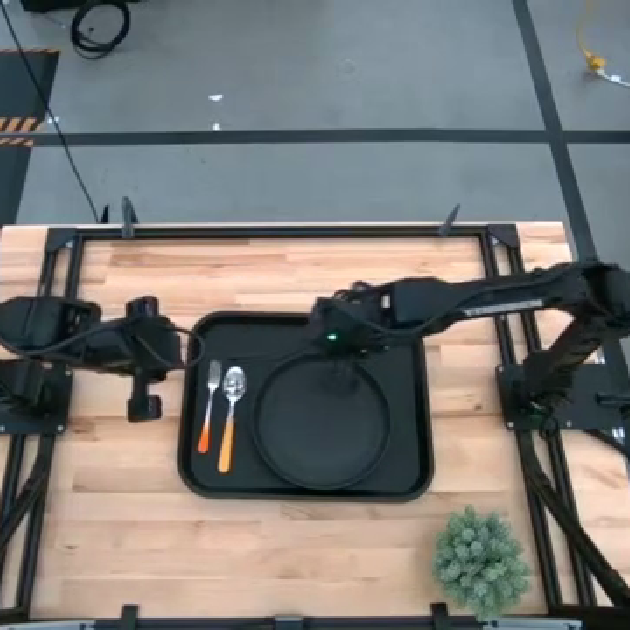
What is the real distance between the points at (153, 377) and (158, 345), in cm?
6.2
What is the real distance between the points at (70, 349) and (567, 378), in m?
0.74
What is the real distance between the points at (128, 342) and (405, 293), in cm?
35.0
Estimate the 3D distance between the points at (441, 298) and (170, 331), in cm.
35.9
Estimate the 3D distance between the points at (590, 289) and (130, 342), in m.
0.58
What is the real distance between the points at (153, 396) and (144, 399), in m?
0.01
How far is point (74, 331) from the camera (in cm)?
68.5
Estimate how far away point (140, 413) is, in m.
0.78
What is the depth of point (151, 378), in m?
0.79
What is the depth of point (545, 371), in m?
0.89
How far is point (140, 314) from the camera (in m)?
0.81
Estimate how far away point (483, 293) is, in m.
0.69
